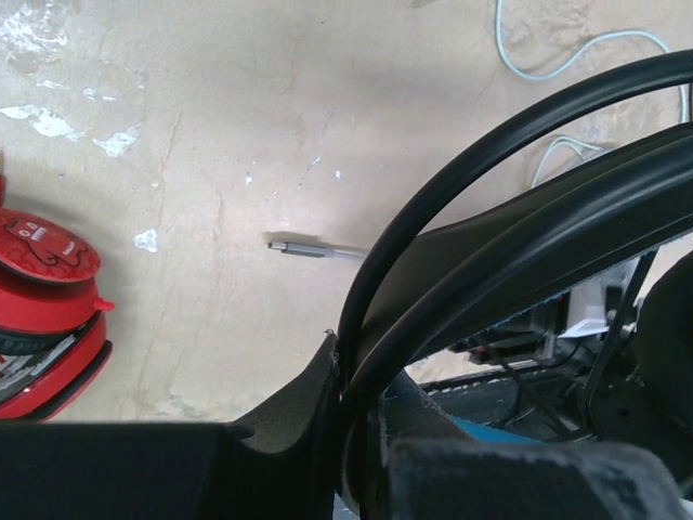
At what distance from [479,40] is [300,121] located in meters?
0.169

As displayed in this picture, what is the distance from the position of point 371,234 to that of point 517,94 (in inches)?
7.35

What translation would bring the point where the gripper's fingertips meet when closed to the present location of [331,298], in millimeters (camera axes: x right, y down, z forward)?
(-19, 9, 281)

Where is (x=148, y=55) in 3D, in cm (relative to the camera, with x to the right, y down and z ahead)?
(-12.5, -13.0, 30.9)

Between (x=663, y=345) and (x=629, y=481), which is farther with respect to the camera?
(x=663, y=345)

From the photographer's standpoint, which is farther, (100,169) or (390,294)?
(100,169)

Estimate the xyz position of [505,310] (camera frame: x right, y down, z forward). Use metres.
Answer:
(0.035, 0.011, 0.099)

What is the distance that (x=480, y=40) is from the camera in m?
0.384

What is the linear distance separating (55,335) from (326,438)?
0.249 metres

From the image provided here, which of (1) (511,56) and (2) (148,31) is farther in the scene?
(1) (511,56)

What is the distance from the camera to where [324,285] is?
0.420m

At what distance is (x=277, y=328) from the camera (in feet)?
1.378

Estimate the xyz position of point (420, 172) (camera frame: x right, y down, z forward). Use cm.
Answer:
(6.7, -7.7, 41.2)

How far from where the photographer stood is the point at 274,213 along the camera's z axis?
378 mm

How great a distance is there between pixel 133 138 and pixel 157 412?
0.228m

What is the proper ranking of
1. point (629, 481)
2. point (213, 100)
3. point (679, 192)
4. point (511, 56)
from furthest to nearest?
point (511, 56) → point (213, 100) → point (679, 192) → point (629, 481)

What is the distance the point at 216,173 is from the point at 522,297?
294mm

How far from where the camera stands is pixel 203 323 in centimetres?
39.3

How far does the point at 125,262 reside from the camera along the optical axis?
352 millimetres

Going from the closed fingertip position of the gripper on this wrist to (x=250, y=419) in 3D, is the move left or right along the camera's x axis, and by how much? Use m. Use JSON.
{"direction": "left", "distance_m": 0.024}

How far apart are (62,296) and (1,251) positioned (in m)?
0.037

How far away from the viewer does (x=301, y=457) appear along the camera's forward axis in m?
0.069

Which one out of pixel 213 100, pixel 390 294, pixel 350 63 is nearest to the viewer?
pixel 390 294

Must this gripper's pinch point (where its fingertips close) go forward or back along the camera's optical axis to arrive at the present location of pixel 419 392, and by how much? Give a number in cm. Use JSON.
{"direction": "back", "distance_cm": 4.8}

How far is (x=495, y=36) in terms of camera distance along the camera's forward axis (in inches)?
15.25

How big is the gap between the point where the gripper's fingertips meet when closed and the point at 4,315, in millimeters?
213

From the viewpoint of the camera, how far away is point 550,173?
467mm
